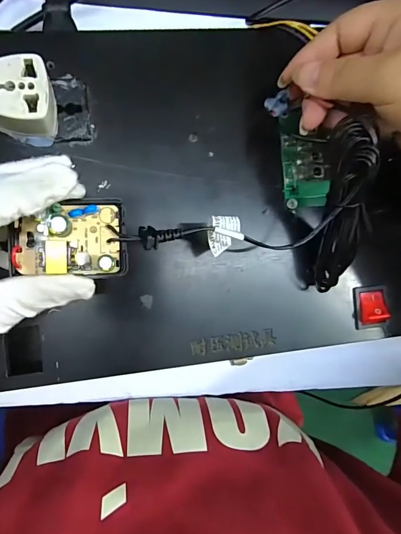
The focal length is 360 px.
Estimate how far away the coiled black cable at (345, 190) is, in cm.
22.3
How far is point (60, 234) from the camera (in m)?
0.17
